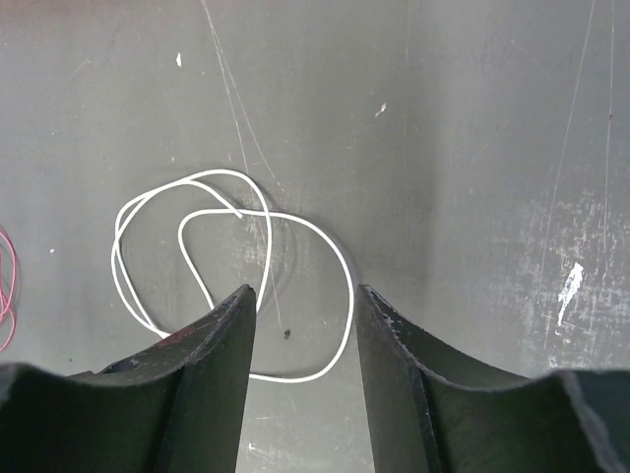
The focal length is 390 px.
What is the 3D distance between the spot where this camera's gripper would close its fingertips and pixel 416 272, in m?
0.058

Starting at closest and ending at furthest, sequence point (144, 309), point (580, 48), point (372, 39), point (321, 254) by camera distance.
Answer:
1. point (580, 48)
2. point (372, 39)
3. point (321, 254)
4. point (144, 309)

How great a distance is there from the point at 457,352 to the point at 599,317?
10.8 centimetres

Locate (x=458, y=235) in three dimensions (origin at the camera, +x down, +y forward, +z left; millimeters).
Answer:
(-2, 168, -63)

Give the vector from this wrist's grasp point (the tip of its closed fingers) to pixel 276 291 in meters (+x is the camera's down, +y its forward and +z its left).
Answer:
(0.007, 0.056, 0.017)

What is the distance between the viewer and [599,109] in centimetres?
14.3

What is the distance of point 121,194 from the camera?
233 mm

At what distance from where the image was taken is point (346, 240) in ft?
0.613

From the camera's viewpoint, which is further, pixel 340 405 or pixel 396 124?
pixel 340 405

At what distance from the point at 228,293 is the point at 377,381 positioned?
13.2 centimetres

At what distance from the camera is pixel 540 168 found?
153mm

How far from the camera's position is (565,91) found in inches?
5.75

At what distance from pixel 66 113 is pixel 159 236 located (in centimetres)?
10.1

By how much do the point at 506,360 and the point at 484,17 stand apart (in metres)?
0.144

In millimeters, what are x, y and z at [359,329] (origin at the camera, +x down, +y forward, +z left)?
(31, 135, -16)

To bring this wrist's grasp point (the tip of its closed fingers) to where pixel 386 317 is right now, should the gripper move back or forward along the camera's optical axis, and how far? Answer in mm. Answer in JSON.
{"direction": "back", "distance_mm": 42}

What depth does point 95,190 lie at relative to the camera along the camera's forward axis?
0.788 feet

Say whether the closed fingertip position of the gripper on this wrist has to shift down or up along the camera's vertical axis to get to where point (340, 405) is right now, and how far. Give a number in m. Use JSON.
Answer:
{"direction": "down", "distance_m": 0.067}

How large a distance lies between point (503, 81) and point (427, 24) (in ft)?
0.129

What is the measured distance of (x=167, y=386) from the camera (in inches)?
2.21

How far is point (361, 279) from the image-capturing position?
187 millimetres

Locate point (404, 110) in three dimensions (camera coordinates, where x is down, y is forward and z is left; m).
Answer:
(-0.056, 0.168, -0.039)

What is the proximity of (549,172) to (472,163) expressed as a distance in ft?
0.096

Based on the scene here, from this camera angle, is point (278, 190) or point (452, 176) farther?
point (278, 190)

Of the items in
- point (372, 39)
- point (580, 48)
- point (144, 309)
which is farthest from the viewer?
point (144, 309)

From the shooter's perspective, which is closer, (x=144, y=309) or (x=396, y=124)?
(x=396, y=124)

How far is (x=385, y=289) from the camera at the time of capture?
0.604 ft
